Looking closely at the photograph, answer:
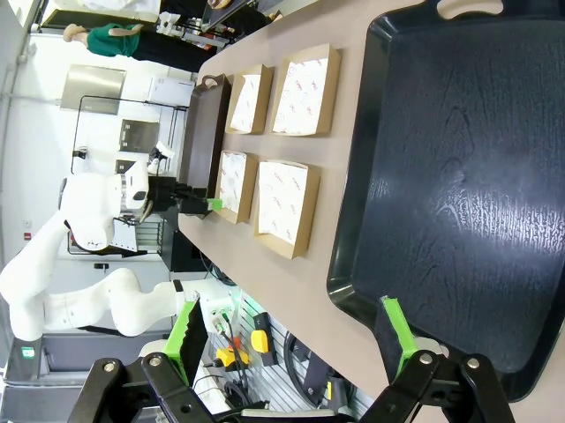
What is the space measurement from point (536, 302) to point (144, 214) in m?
0.638

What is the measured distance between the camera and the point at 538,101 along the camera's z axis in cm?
21.4

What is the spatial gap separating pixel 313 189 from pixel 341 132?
0.092 m

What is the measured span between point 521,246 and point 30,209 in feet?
14.053

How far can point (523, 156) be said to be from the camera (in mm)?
231

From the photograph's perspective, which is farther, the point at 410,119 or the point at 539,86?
the point at 410,119

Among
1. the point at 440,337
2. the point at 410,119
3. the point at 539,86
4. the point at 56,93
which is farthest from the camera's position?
the point at 56,93

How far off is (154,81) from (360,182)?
155.61 inches

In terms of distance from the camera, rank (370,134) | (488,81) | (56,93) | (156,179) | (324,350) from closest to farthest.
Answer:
(488,81), (370,134), (324,350), (156,179), (56,93)

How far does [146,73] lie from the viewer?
343.5 cm

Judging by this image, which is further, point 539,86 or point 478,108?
point 478,108

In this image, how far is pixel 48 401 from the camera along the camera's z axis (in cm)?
259.9

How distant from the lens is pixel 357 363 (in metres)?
0.386

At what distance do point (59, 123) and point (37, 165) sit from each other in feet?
1.823

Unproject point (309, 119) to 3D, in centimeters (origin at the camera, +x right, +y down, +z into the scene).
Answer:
(3.4, -15.0, 46.7)

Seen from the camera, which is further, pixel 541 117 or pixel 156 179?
pixel 156 179

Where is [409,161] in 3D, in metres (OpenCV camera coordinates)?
(0.138, -0.064, 0.340)

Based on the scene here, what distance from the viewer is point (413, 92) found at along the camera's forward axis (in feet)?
1.095

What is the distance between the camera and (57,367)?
126.75 inches

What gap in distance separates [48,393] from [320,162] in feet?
14.214

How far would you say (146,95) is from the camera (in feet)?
11.542

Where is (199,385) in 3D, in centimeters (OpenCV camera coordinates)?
(-32.5, 62.6, 105.9)

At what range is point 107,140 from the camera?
11.190 feet
